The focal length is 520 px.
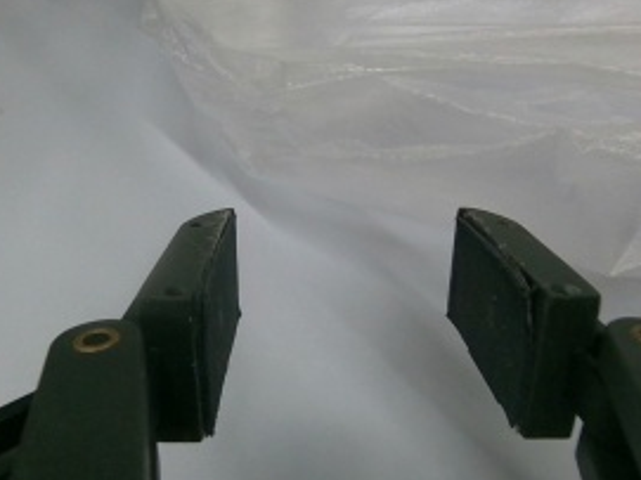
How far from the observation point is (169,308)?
0.228ft

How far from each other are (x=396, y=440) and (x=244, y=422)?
39 mm

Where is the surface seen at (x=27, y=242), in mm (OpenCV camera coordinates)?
(-102, 1, 177)

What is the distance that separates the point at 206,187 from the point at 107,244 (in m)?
0.037

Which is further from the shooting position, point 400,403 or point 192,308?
point 400,403

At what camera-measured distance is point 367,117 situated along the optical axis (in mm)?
165

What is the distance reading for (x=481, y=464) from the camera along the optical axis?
0.380 feet

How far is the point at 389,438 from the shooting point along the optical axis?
0.123 meters

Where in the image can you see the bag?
(526, 81)

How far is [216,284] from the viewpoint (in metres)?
0.082

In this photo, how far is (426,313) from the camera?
135 millimetres

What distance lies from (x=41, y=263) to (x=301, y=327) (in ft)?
0.312

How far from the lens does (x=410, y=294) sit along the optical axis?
0.453 feet

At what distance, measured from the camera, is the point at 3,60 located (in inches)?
9.13

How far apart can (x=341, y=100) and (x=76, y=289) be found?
10.5 cm

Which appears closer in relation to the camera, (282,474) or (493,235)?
(493,235)

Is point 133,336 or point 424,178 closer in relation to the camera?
point 133,336

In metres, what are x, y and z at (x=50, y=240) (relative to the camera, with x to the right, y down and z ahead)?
(-0.093, 0.000, 0.175)
